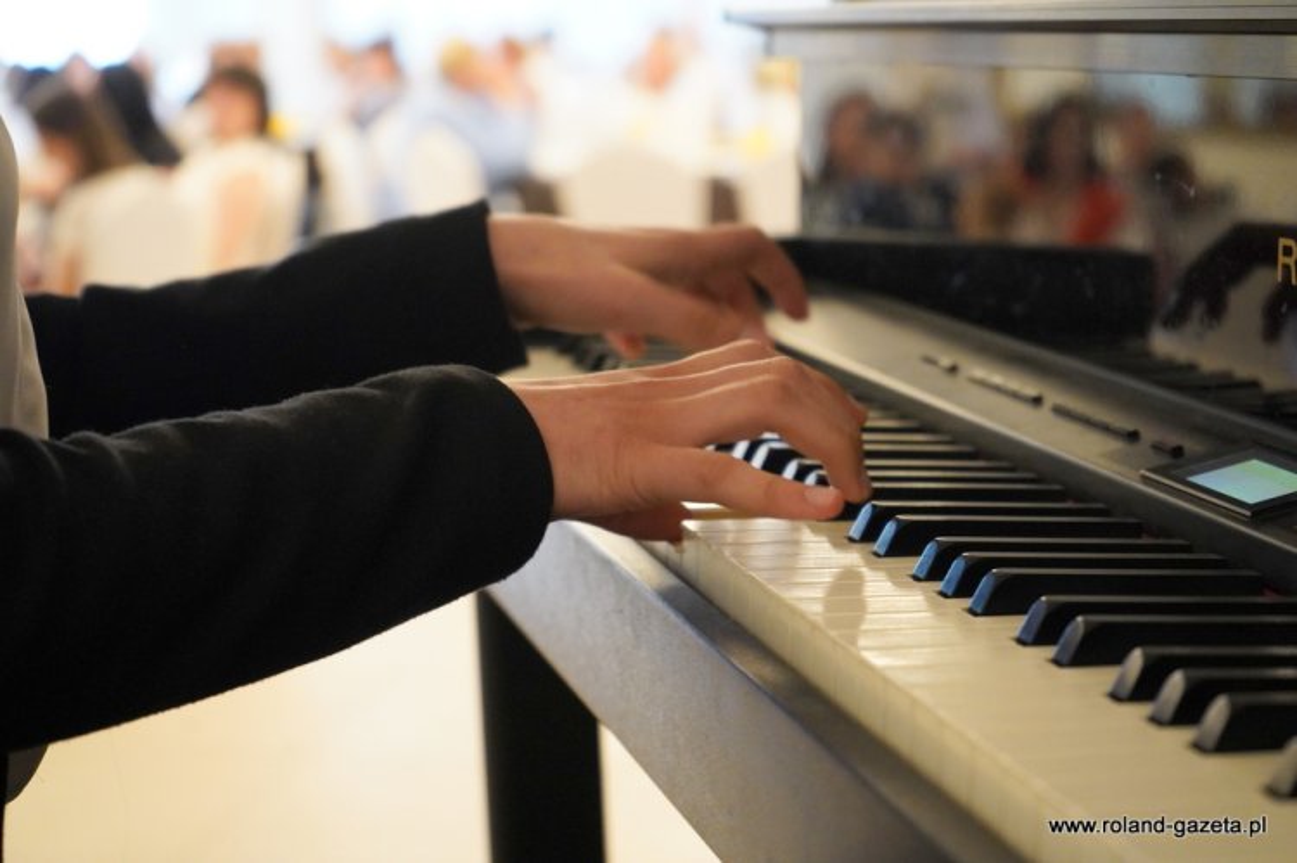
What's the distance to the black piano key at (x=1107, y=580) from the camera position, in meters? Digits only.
0.823
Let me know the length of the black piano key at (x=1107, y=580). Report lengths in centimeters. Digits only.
9.0
